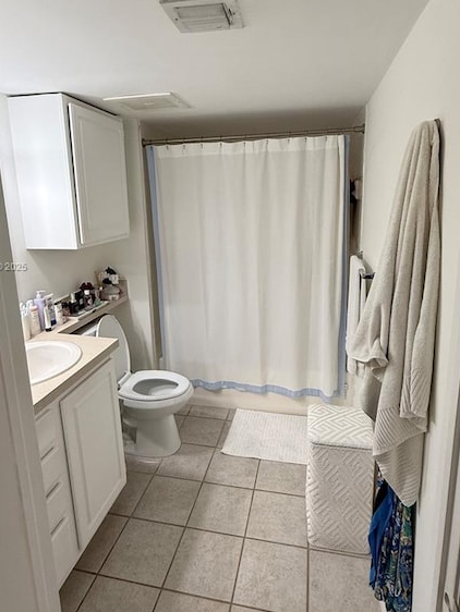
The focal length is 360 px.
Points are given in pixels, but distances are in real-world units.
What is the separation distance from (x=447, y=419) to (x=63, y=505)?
1472 mm

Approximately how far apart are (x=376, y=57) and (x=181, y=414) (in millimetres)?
2576

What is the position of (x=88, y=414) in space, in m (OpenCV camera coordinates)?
(-0.62, 0.46, 1.67)

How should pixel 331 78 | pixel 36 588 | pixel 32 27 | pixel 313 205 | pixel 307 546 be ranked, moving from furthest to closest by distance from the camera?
pixel 313 205, pixel 307 546, pixel 331 78, pixel 32 27, pixel 36 588

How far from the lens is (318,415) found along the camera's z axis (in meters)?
1.85

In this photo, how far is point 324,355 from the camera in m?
2.59

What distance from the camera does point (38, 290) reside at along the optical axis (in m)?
2.03

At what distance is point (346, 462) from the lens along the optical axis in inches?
66.8

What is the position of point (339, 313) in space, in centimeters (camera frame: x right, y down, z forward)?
(75, 3, 248)

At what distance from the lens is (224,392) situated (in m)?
2.95

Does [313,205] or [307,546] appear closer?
[307,546]

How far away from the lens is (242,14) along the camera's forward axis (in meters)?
0.98

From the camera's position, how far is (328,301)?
247cm

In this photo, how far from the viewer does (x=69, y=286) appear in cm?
227

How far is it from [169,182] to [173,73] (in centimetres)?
107

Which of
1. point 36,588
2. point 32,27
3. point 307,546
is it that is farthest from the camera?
point 307,546

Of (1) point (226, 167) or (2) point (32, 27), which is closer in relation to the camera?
(2) point (32, 27)

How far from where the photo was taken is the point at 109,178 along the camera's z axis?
2123mm

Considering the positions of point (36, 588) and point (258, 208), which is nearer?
point (36, 588)

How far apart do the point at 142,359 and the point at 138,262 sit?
77 centimetres

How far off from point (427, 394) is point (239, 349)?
6.09 feet

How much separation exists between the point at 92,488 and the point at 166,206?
1.76m

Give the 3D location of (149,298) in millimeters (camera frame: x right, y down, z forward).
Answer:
(-596, -77, 2707)
